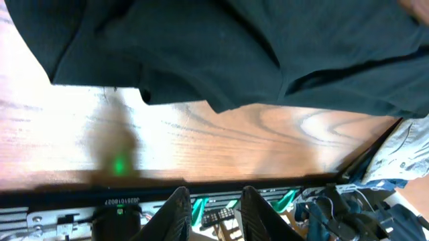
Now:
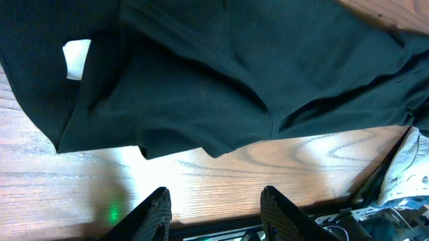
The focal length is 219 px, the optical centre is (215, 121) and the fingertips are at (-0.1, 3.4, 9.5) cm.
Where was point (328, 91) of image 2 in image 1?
[340, 60]
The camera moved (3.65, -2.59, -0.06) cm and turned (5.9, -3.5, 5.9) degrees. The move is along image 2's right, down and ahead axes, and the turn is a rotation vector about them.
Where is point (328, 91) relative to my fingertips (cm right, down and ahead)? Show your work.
In image 1: (340, 60)
Lens distortion: small
Corrected for the turn = (340, 60) rotated by (-5.9, 3.5, -5.9) degrees = (349, 69)
Disparity in y = 69 - 91 = -22 px
Pixels from centre = 69 - 121 = -52 px
Depth = (focal length * move down - pixels from centre * move ahead) / disparity = (219 * (-2.59) - (-52) * (-0.06)) / (-22) = (-567.21 - 3.12) / (-22) = -570.33 / (-22) = 25.9 cm
Right of the camera = (x - centre x) * depth / focal length = (328 - 215) * 25.9 / 219 = 13.4 cm
Down from the camera = (y - centre y) * depth / focal length = (91 - 121) * 25.9 / 219 = -3.5 cm
Offset = (right, down, depth) - fingertips = (13.4, -3.5, 25.9) - (-0.1, 3.4, 9.5) = (13.5, -6.9, 16.4) cm
Between the fingers? no
